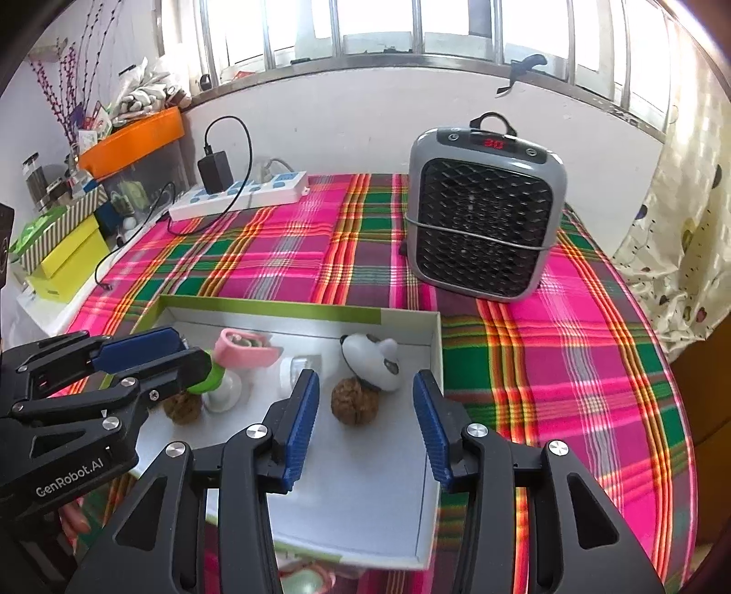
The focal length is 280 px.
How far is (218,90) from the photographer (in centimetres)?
39.5

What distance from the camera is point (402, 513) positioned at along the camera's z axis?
0.120 m

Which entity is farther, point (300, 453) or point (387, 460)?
point (387, 460)

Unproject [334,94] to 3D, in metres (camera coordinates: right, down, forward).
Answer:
(-0.051, -0.375, 0.391)

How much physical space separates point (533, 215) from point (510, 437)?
14.3 centimetres

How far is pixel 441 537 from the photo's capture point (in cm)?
10.9

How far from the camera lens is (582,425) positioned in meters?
0.138

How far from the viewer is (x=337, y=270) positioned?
0.265 m

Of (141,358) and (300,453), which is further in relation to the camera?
(141,358)

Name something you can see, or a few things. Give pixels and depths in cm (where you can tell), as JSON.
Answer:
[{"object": "white panda-like toy", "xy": [373, 358], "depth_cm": 16.1}, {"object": "orange bin", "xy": [132, 139]}, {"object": "grey fan heater", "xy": [487, 212], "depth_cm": 16.8}, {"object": "black charger", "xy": [215, 172], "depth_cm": 36.7}]

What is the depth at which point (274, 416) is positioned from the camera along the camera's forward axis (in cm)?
8.7

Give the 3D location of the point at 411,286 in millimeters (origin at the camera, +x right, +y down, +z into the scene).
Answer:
(42, -17, 242)

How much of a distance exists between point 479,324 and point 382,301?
0.264ft

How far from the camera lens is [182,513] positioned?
4.3cm

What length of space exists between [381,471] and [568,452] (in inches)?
4.17

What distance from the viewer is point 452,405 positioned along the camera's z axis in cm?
9.1

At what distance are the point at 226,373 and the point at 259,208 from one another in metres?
0.292

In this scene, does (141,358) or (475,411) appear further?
(475,411)
